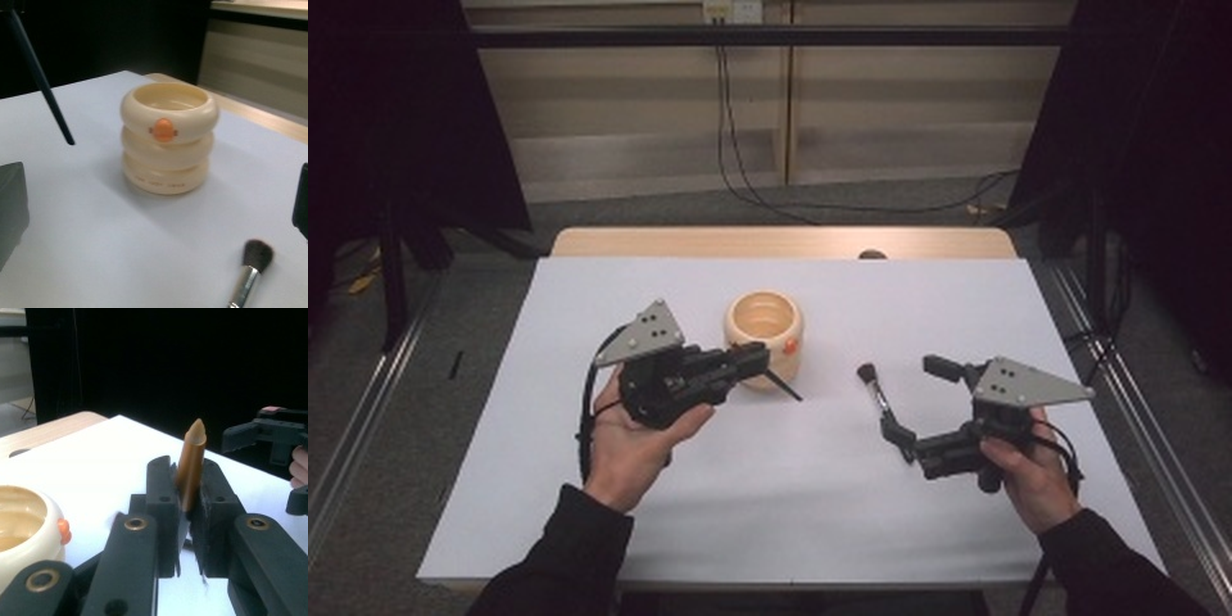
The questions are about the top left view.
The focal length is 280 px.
(1) Quick one: depth of the cup at (x=169, y=136)?
A) 25 cm
B) 16 cm
Solution: A)
(2) How wide is the cup at (x=169, y=136), so I know how far to open the claw?
A) 10 cm
B) 6 cm
C) 17 cm
Solution: A)
(3) What's the depth of the small makeup brush at (x=250, y=270) in this frame?
A) 39 cm
B) 22 cm
Solution: B)
